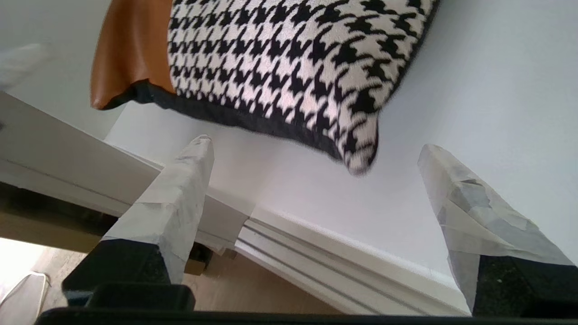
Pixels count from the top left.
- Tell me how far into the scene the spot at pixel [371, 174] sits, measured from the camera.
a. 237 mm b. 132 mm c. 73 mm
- a.
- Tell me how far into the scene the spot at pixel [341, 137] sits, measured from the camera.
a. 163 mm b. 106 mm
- a.
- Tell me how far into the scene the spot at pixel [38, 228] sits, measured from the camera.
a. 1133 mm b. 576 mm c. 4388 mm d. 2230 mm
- b.
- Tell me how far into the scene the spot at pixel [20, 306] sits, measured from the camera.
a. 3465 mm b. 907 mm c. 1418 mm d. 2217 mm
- c.
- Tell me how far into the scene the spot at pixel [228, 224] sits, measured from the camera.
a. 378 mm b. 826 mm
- b.
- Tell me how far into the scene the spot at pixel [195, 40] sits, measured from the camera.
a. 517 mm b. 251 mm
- b.
